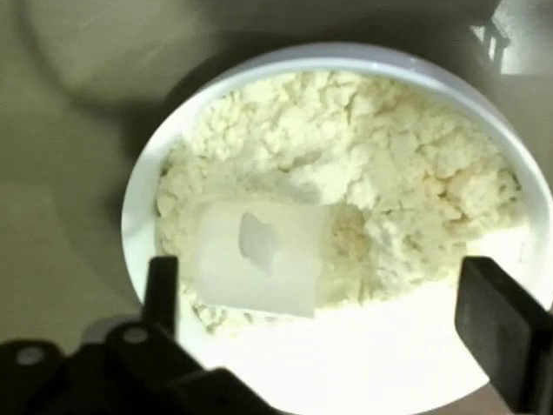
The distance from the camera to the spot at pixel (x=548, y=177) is 29.0 centimetres.
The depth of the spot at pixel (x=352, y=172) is 23.3 centimetres.
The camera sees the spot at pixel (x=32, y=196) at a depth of 33.5 centimetres.
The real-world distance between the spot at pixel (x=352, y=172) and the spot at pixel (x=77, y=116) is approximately 14.9 centimetres.
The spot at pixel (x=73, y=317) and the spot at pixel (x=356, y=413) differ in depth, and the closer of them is the spot at pixel (x=356, y=413).
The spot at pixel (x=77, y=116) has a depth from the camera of 30.7 centimetres.
